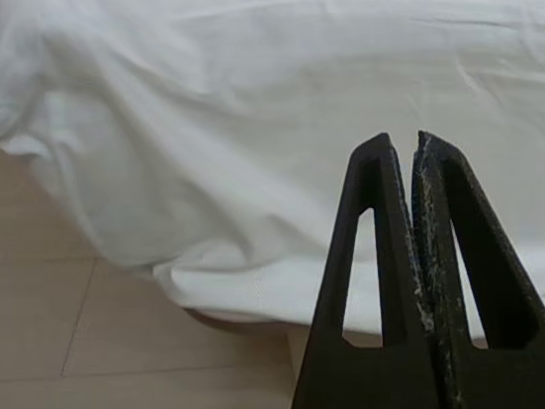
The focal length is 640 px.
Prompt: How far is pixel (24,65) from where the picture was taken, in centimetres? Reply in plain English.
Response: Looks like 43.4 centimeters.

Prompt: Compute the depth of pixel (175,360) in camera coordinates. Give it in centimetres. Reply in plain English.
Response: Maybe 85.2 centimeters.

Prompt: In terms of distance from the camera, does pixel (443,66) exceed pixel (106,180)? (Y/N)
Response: N

